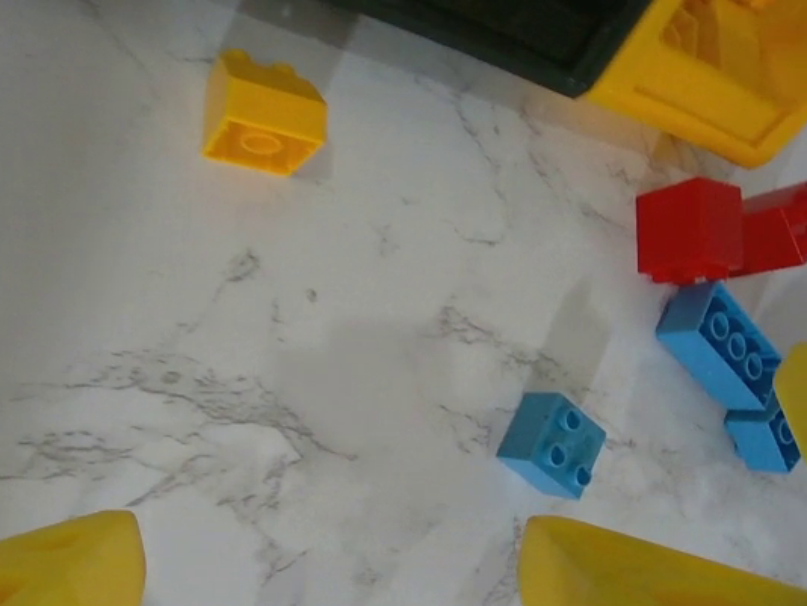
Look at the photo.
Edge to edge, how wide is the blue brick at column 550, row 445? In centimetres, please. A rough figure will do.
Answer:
4 centimetres.
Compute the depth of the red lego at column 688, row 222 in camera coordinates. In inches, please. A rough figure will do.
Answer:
10 inches.
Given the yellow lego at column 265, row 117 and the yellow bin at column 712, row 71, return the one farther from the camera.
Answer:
The yellow bin.
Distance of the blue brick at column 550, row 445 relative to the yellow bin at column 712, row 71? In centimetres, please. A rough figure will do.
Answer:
17 centimetres.
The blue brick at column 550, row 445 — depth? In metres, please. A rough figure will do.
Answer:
0.23 metres.
